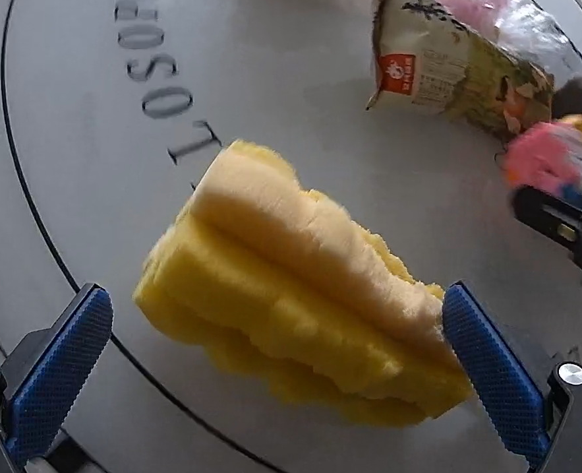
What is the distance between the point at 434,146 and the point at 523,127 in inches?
2.66

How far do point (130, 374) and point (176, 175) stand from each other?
0.241ft

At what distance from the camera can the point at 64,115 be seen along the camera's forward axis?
13.5cm

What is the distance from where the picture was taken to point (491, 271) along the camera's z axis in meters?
0.195

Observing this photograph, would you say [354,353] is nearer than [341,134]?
Yes

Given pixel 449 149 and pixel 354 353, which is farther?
pixel 449 149

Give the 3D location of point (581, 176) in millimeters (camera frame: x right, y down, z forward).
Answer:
(139, -24, 157)

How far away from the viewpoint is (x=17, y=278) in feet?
0.357

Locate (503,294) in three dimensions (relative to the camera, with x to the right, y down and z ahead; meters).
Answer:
(0.111, 0.033, 0.192)

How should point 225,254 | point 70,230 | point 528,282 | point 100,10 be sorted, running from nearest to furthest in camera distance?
point 225,254
point 70,230
point 100,10
point 528,282

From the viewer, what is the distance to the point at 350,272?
0.103 meters

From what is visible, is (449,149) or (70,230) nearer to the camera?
(70,230)

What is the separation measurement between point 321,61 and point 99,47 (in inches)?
4.58

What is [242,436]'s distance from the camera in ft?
0.393

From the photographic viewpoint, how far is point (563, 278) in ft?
0.727

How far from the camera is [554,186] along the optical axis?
0.548 feet

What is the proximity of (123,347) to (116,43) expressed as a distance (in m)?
0.131

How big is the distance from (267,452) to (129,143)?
0.396 ft

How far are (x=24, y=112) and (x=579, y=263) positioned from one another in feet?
0.771

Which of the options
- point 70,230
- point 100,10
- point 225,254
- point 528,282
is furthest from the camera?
point 528,282

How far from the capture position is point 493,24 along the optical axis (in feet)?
0.804

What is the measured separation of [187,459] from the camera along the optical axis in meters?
0.110

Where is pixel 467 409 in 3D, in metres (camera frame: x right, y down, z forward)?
(0.077, 0.078, 0.156)
